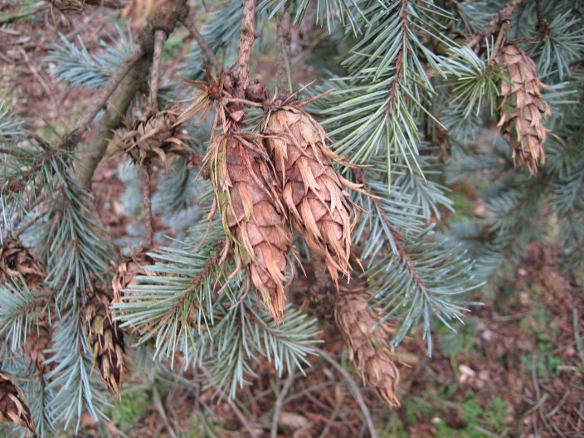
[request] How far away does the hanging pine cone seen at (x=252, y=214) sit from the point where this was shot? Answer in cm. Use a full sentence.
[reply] The hanging pine cone seen at (x=252, y=214) sits 18.4 cm from the camera.
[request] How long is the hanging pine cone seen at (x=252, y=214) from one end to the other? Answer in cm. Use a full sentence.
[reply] Lengthwise, the hanging pine cone seen at (x=252, y=214) comes in at around 6.2 cm.
